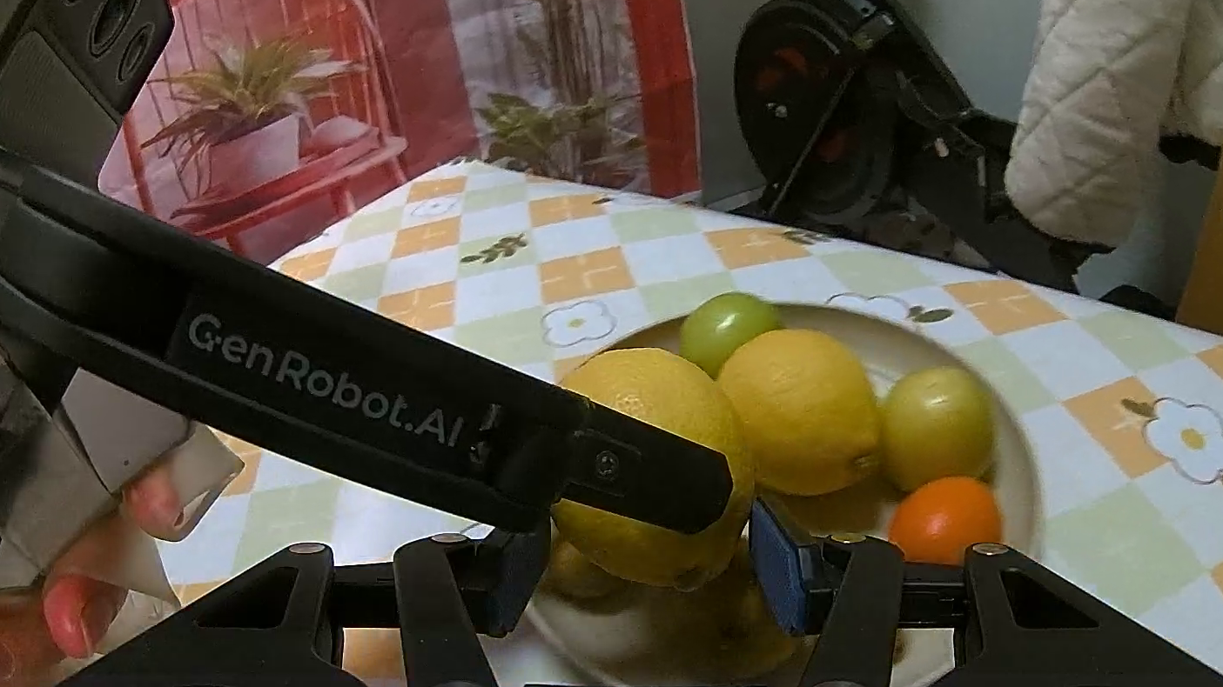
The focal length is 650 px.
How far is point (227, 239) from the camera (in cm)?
81.6
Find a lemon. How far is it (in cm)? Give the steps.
Position in the image: (802, 394)
Edges: (771, 331), (839, 489)
Size in pixels = √((839 − 771)² + (489 − 331)²) = 172 px
Real size ≈ 6.0 cm
Depth = focal length × real size / size in pixels = 650 × 6.0 / 172 = 22.7 cm
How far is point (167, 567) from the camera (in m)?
0.24
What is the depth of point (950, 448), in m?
0.20
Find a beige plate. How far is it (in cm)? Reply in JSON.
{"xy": [614, 641], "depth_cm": 19.0}
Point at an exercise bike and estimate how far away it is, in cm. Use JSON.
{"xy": [855, 119], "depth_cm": 107.9}
